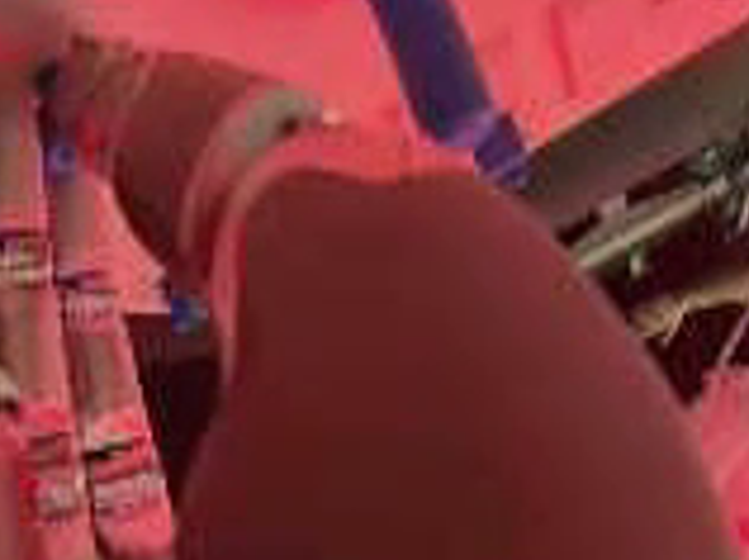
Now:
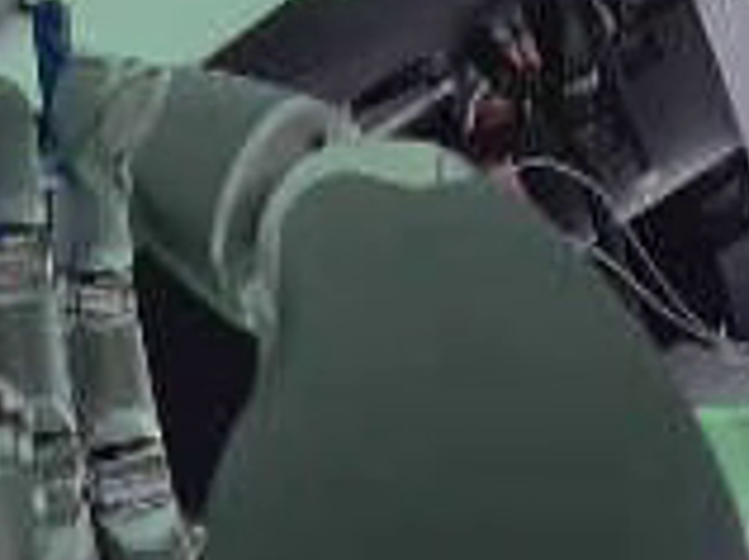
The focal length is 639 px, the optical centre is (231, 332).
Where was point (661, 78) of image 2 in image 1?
out of view
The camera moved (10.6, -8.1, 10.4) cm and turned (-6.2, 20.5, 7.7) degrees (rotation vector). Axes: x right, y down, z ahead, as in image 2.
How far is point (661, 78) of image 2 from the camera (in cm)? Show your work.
Match in image 1: out of view, so can't triangulate
Depth ≈ 119.9 cm
